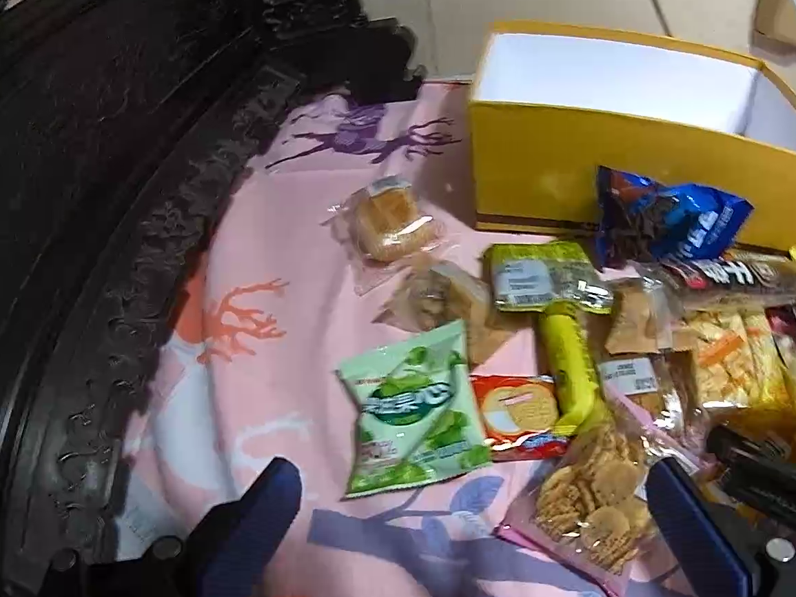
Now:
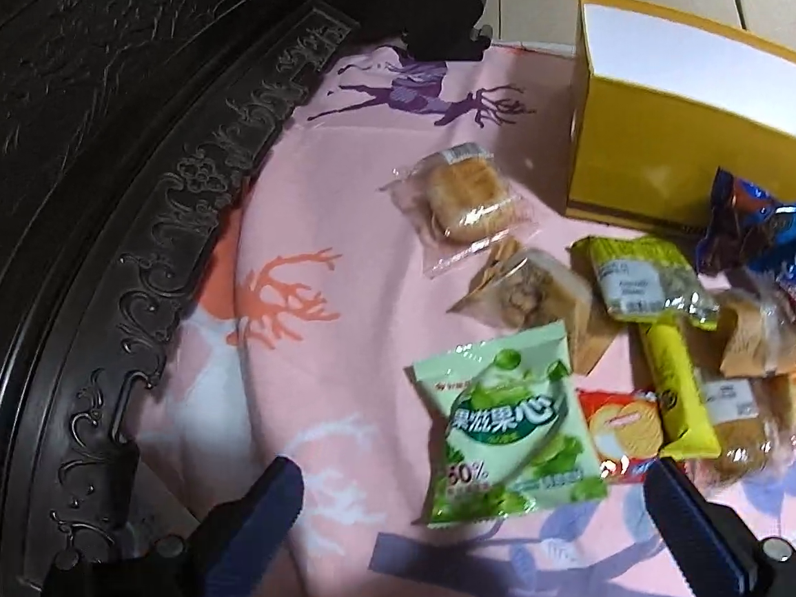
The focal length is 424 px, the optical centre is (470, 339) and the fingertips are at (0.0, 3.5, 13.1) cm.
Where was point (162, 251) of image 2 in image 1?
[139, 286]
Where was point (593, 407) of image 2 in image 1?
[486, 389]
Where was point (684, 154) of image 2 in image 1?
[575, 158]
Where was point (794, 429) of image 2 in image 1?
[703, 405]
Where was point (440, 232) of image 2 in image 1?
[364, 255]
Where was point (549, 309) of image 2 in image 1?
[452, 310]
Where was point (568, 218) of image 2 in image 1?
[479, 231]
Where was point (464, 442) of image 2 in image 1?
[374, 424]
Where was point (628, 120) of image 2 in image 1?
[516, 137]
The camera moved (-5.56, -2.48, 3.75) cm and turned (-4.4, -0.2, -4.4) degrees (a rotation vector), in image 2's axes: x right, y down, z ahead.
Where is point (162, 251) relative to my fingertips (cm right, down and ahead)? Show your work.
Same point in image 1: (139, 286)
Lens distortion: too large to triangulate
Depth by eye: about 21.0 cm
Right of the camera: about -19.4 cm
Down from the camera: about -5.5 cm
Offset = (right, down, depth) - fingertips = (-19.4, -5.5, 21.0) - (0.0, 3.5, 13.1) = (-19.4, -9.0, 7.9) cm
Between the fingers? no
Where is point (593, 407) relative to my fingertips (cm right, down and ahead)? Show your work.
Same point in image 1: (486, 389)
Lens distortion: small
Corrected for the turn = (486, 389) rotated by (4.4, 0.2, 4.4) degrees = (485, 357)
Disparity in x = 485 - 593 = -108 px
Pixels from centre = 485 - 470 = 15 px
Depth = (focal length * move right - pixels from centre * move ahead) / disparity = (424 * (-5.56) - 15 * 3.75) / (-108) = (-2357.44 - 56.25) / (-108) = -2413.69 / (-108) = 22.3 cm
Right of the camera: about 6.7 cm
Down from the camera: about 3.7 cm
Offset = (right, down, depth) - fingertips = (6.7, 3.7, 22.3) - (0.0, 3.5, 13.1) = (6.7, 0.2, 9.2) cm
Between the fingers? no
